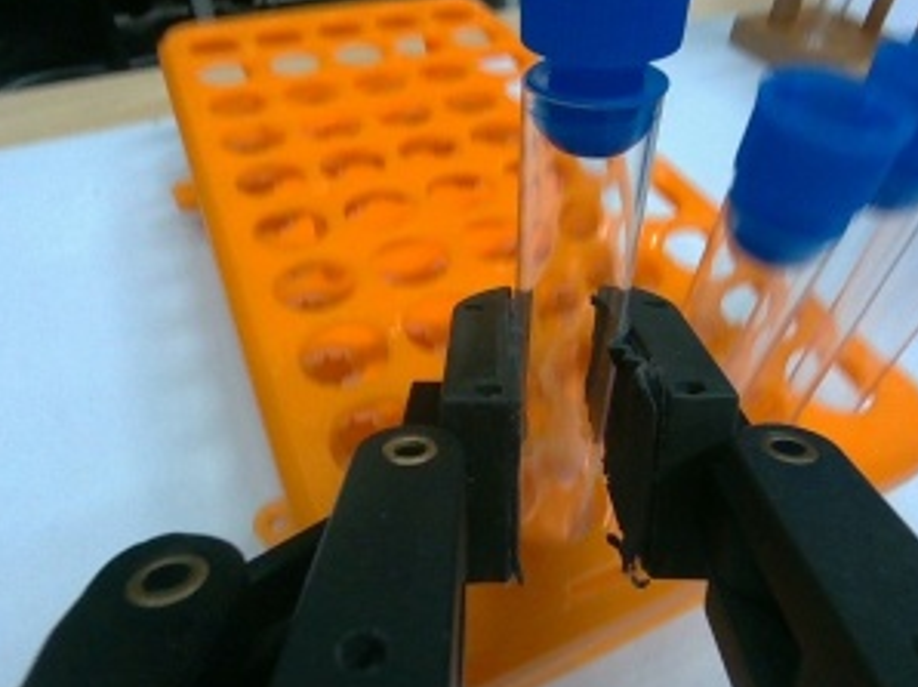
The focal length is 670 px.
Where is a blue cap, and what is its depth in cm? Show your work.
Location: (830, 130)
Endpoints: (775, 262), (849, 79)
Apparent size = sqrt((849 - 775)^2 + (262 - 79)^2) = 197 px
Physical size ≈ 2.2 cm
Depth = focal length * physical size / apparent size = 670 * 2.2 / 197 = 7.5 cm
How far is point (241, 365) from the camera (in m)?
0.20
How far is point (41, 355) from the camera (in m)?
0.20
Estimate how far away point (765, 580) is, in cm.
6.2
